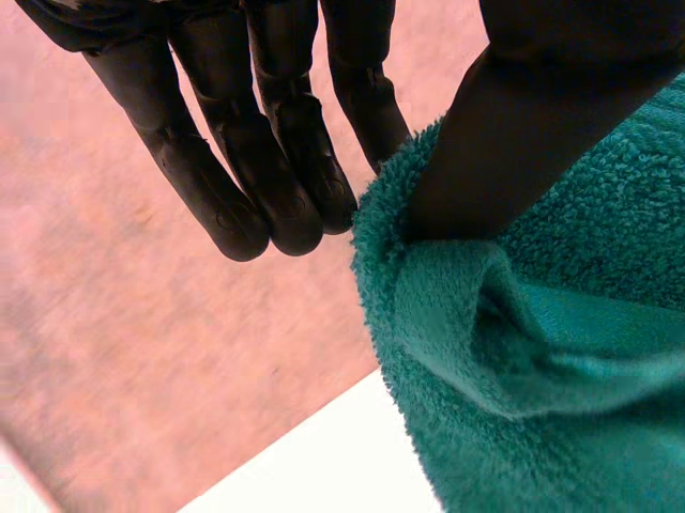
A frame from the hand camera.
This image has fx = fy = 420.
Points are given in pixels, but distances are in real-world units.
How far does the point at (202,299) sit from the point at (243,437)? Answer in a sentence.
Taking depth into account, the point at (243,437) and the point at (202,299) are 231 millimetres apart.
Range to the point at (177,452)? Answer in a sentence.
From where the picture was taken, the point at (177,452) is about 639 millimetres away.
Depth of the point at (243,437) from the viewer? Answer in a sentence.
The distance from the camera to the point at (243,437) is 666 millimetres.
